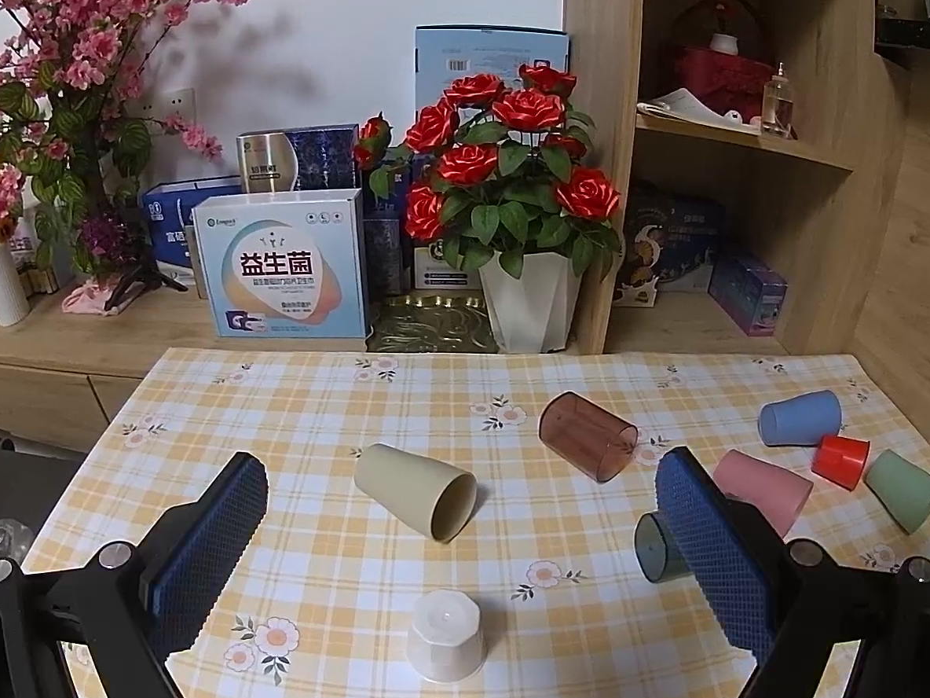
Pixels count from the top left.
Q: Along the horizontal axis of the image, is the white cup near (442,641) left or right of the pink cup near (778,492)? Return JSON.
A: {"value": "left"}
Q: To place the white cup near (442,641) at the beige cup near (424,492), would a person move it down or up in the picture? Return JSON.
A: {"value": "up"}
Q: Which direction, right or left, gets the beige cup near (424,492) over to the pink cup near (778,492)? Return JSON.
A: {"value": "right"}
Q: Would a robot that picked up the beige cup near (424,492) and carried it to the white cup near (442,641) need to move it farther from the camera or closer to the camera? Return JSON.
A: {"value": "closer"}
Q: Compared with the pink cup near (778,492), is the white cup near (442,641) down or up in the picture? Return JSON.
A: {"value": "down"}
